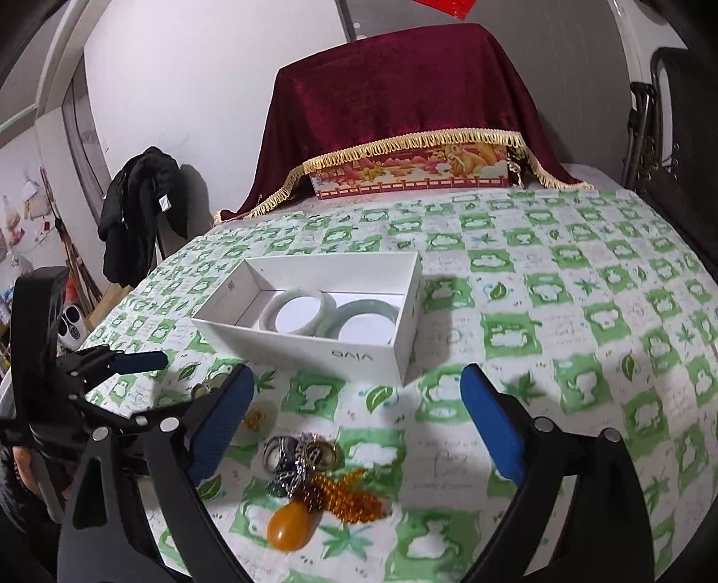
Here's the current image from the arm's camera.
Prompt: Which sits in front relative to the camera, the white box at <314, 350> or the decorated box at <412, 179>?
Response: white box

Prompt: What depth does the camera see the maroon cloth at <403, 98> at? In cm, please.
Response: 37.8

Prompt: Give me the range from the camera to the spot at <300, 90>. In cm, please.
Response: 41.5

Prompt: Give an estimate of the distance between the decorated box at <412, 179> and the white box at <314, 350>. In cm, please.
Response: 41.6

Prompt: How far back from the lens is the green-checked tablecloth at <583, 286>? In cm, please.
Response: 18.9

